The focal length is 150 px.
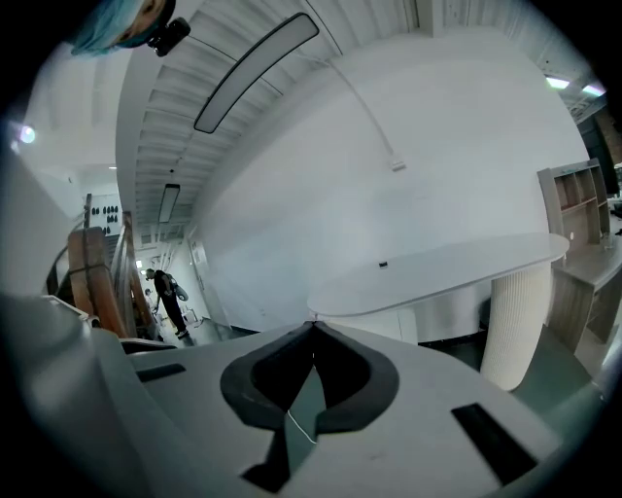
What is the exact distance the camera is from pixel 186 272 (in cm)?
351.6

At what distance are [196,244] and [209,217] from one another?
3.193ft

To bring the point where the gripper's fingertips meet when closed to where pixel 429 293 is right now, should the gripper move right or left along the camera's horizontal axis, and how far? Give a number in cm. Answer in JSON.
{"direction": "right", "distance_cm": 34.9}

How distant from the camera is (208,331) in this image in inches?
94.04

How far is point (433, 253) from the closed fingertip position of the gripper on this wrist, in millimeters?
859

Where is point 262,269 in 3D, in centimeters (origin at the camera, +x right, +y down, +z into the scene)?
(-52.9, 22.6, 152.6)

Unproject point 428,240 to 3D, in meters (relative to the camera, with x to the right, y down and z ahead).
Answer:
(0.695, -0.050, 0.740)

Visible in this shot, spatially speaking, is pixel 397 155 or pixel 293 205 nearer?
pixel 397 155

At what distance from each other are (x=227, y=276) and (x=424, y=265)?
2.288m

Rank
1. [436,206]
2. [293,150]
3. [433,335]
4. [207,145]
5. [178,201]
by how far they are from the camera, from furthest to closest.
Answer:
[178,201], [207,145], [293,150], [433,335], [436,206]

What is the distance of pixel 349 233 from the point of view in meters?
0.994

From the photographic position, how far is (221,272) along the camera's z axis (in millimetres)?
2100

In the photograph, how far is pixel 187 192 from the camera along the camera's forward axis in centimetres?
209.6

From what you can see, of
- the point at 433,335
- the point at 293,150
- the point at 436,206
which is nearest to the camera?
the point at 436,206

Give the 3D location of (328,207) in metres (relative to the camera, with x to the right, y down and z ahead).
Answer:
(0.119, -0.304, 1.048)

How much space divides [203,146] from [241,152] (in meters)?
0.554

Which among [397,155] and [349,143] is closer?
[397,155]

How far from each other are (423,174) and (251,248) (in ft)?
5.492

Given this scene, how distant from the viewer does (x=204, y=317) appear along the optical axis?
10.539ft

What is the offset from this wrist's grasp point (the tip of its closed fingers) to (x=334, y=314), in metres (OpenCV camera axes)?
(0.082, 0.162, 0.345)

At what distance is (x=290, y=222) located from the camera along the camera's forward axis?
1245 mm

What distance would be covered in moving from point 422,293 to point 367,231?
0.611 m

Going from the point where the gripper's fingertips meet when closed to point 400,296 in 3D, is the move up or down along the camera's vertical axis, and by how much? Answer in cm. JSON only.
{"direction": "down", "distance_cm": 9.6}

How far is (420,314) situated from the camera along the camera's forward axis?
0.805m

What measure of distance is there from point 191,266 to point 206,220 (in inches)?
67.49

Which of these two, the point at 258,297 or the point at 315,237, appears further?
the point at 258,297

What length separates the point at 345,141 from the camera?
0.898 metres
